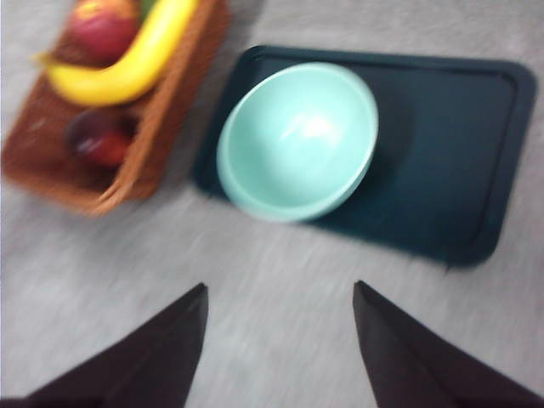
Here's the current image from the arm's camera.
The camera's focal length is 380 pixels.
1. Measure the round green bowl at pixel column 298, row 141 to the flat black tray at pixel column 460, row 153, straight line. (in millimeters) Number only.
130
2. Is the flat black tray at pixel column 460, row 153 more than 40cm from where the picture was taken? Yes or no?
No.
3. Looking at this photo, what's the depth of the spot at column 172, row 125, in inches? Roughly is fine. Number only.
15
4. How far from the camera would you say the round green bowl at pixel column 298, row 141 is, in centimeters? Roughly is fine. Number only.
34
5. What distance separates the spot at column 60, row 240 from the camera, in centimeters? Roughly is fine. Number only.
42
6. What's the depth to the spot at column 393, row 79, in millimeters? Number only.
331
